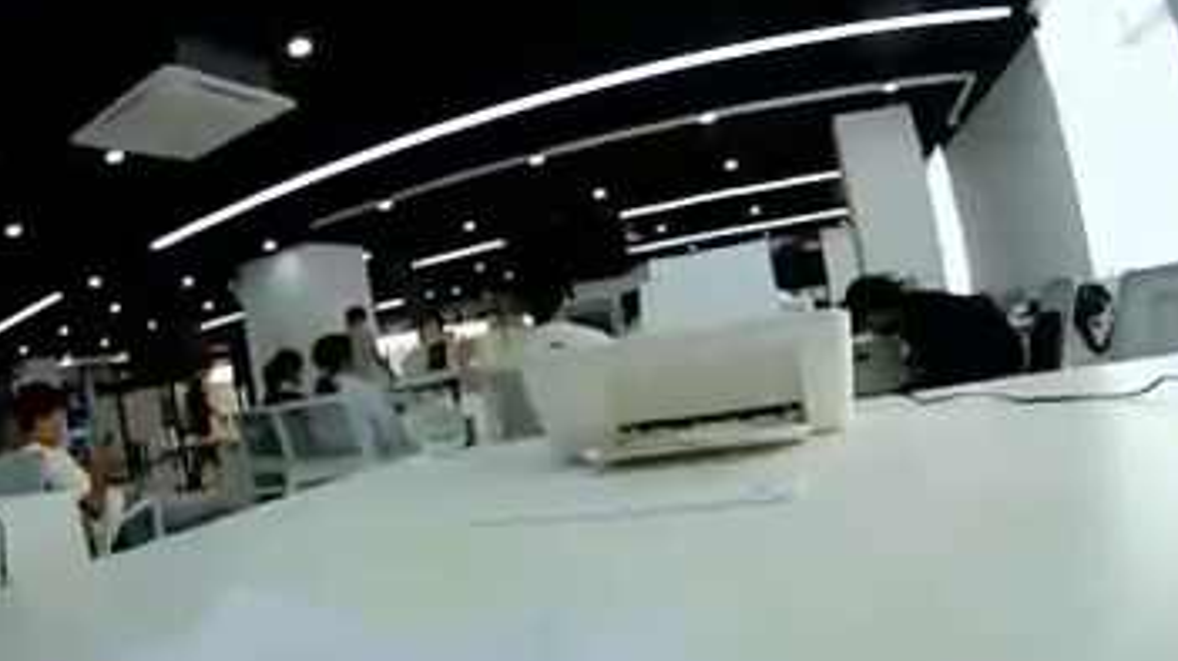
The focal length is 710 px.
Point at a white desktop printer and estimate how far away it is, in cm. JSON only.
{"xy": [652, 394], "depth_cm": 89.0}
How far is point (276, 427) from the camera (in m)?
2.90
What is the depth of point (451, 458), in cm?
121.2
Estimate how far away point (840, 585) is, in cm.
33.3
